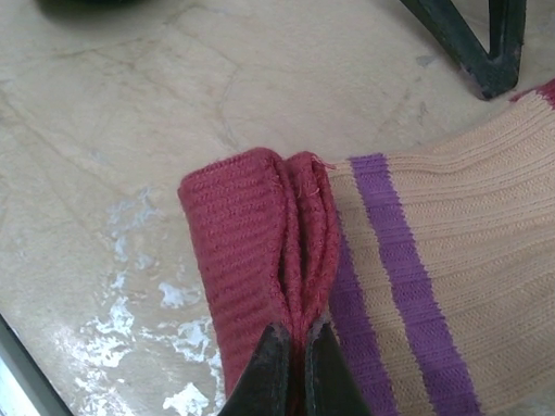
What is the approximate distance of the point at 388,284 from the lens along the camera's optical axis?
0.129m

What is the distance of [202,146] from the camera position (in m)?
0.166

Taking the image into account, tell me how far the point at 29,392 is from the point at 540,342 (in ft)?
0.500

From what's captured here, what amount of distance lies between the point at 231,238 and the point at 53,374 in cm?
8.2

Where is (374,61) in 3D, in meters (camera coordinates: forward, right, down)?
(0.174, 0.040, -0.060)

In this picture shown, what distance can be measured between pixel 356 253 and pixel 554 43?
125 millimetres

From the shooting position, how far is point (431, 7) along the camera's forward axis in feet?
0.488

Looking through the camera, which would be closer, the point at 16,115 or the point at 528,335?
the point at 528,335

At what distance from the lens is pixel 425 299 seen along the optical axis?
0.420 ft

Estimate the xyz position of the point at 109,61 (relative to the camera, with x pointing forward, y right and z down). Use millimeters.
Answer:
(190, -74, -65)

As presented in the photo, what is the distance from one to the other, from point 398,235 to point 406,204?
0.036 ft

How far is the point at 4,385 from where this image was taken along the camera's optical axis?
137 mm

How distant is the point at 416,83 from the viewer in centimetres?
16.7

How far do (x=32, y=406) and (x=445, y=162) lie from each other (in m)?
0.153

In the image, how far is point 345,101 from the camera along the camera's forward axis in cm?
16.7

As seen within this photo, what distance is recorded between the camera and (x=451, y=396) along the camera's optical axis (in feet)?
0.381

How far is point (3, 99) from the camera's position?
0.187 m

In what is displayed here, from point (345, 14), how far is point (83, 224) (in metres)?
0.139

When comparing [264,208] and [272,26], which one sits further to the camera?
[272,26]

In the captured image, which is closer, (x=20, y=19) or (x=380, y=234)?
(x=380, y=234)

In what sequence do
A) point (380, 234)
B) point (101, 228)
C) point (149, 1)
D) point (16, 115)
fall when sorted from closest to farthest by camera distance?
point (380, 234)
point (101, 228)
point (16, 115)
point (149, 1)

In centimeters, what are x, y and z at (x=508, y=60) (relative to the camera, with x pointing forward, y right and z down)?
(15.4, 8.6, -5.5)

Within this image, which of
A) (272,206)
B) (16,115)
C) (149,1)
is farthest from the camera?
(149,1)
